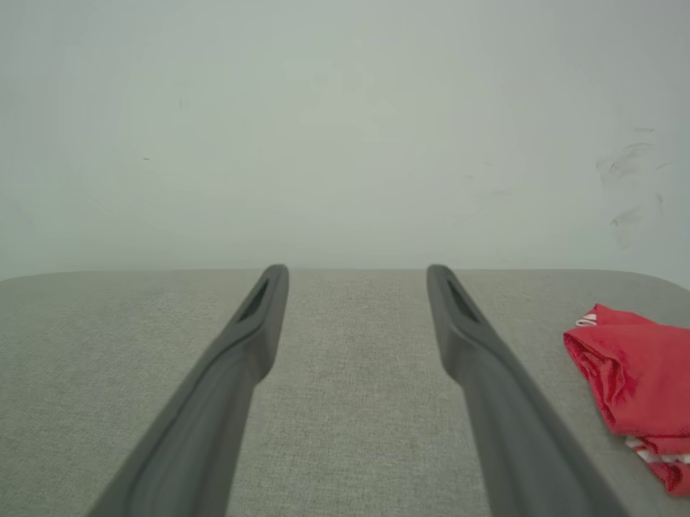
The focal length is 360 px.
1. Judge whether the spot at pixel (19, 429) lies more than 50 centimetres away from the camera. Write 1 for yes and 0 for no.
0
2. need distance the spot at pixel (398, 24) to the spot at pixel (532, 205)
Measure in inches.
14.3 inches.
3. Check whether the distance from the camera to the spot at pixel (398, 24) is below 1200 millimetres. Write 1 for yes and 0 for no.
1
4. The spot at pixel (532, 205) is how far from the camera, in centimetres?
58.9 centimetres.
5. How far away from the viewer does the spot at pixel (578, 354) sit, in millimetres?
299 millimetres.
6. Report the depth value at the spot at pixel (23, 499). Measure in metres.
0.229 metres.
